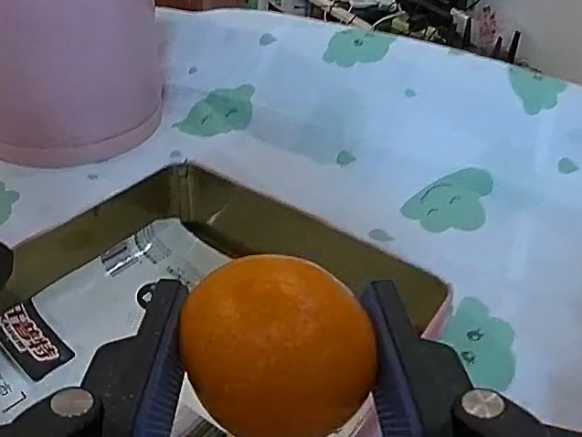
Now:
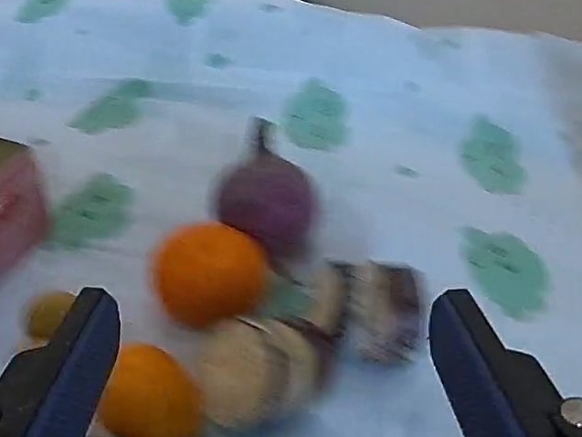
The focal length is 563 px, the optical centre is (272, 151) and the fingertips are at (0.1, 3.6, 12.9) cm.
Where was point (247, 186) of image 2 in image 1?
out of view
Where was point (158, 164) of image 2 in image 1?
[523, 290]
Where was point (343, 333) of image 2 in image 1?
out of view
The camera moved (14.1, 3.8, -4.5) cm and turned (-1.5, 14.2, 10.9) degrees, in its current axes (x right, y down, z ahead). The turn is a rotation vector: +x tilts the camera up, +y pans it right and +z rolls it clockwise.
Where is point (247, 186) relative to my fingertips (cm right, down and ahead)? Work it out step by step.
Same point in image 1: out of view, so can't triangulate
Depth by eye ≈ 24.8 cm
Right of the camera = (x - centre x) × depth / focal length = (247 - 272) × 24.8 / 563 = -1.1 cm
Down from the camera = (y - centre y) × depth / focal length = (186 - 151) × 24.8 / 563 = 1.5 cm
Offset = (right, down, depth) - fingertips = (-1.1, 1.5, 24.8) - (0.1, 3.6, 12.9) = (-1.2, -2.1, 11.9) cm
Between the fingers? no
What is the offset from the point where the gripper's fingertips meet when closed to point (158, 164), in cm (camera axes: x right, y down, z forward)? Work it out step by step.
Same point in image 1: (523, 290)
Lens distortion: too large to triangulate
Depth by eye ≈ 33.5 cm
Right of the camera = (x - centre x) × depth / focal length = (158 - 272) × 33.5 / 563 = -6.8 cm
Down from the camera = (y - centre y) × depth / focal length = (164 - 151) × 33.5 / 563 = 0.8 cm
Offset = (right, down, depth) - fingertips = (-6.8, 0.8, 33.5) - (0.1, 3.6, 12.9) = (-6.9, -2.8, 20.6) cm
Between the fingers? no
